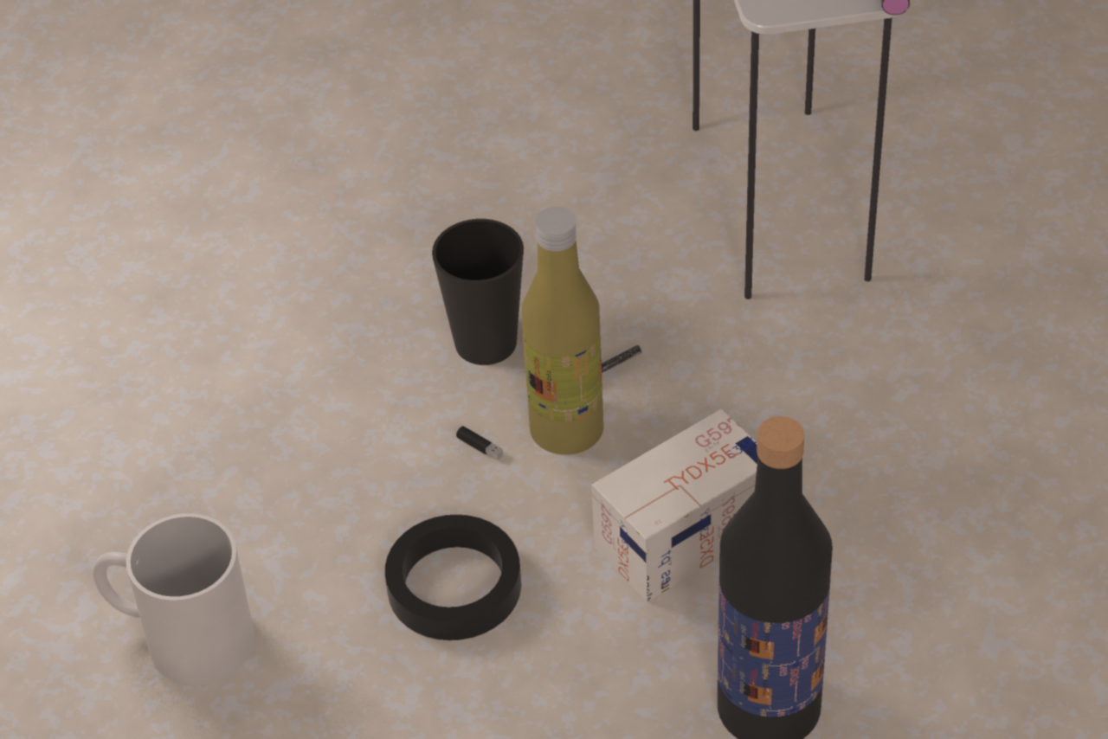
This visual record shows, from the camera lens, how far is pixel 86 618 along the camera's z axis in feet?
6.126

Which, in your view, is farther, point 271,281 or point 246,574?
point 271,281

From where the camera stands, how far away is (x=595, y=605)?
6.092 ft

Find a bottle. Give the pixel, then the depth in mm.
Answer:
(562, 343), 1864 mm

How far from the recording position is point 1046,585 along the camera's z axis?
1.853 m

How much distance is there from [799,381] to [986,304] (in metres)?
0.182

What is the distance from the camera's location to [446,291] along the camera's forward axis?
77.57 inches

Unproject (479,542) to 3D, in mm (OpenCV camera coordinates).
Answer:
(-57, 133, 1886)

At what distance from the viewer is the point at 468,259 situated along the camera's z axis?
6.610 feet

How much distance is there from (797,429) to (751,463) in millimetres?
278

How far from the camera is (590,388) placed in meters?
1.915

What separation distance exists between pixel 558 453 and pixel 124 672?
38.5 cm

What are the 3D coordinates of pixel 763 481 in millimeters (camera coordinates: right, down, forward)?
(136, 73, 1587)

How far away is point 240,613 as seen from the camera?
179.8 centimetres

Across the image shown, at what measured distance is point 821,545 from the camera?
1.632 m

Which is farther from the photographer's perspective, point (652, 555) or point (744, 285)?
point (744, 285)

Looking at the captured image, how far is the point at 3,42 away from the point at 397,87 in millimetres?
390

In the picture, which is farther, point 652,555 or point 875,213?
point 875,213
